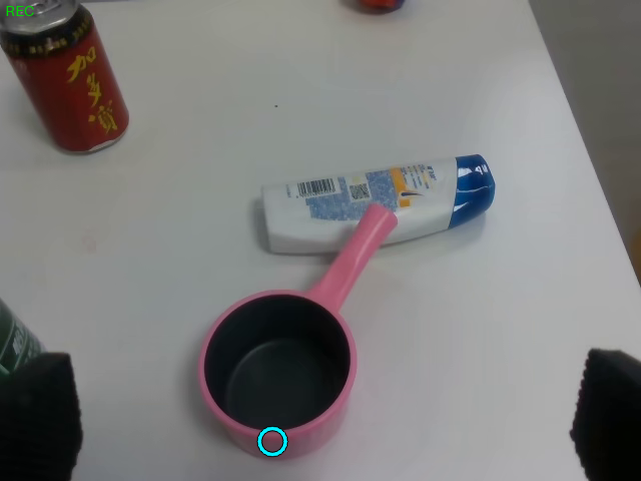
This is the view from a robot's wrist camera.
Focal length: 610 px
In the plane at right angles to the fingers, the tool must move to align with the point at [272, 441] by 0.02 m left and 0.14 m down.
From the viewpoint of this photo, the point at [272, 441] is 0.32 m away.
